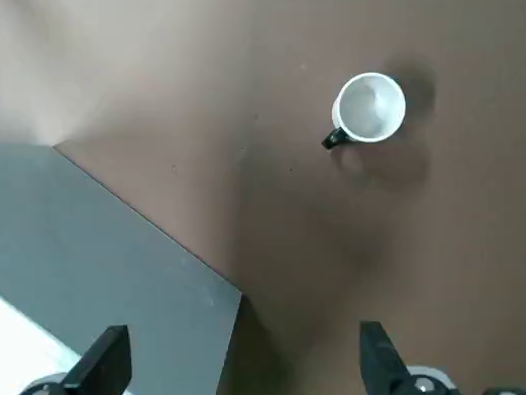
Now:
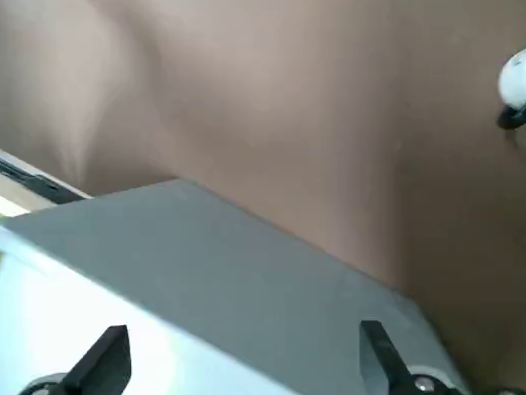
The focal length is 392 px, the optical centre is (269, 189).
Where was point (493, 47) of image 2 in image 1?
[332, 80]
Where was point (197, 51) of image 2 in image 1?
[78, 33]
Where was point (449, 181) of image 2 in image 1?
[283, 188]
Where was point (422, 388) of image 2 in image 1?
on the gripper
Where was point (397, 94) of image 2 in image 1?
[249, 105]
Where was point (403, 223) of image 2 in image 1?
[239, 219]
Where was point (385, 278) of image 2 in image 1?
[217, 266]
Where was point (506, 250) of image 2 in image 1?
[322, 254]
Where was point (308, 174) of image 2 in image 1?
[163, 163]
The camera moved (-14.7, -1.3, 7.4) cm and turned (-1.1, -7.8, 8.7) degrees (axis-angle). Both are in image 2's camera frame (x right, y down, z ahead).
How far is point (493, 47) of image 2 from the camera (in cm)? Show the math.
In image 1: (332, 80)
Lens distortion: small
Corrected for the turn = (332, 80) rotated by (1.1, 7.8, -8.7) degrees = (370, 56)
Disparity in x = 370 − 493 = -123 px
Pixels from centre = 370 − 269 = 101 px
Depth = (focal length × move right − pixels from centre × move ahead) / disparity = (392 × (-14.7) − 101 × 7.4) / (-123) = (-5762.4 − 747.4) / (-123) = -6509.8 / (-123) = 52.9 cm
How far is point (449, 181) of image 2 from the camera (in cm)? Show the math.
In image 1: (283, 188)
Lens distortion: small
Corrected for the turn = (283, 188) rotated by (1.1, 7.8, -8.7) degrees = (336, 174)
Disparity in x = 336 − 449 = -113 px
Pixels from centre = 336 − 269 = 67 px
Depth = (focal length × move right − pixels from centre × move ahead) / disparity = (392 × (-14.7) − 67 × 7.4) / (-113) = (-5762.4 − 495.8) / (-113) = -6258.2 / (-113) = 55.4 cm
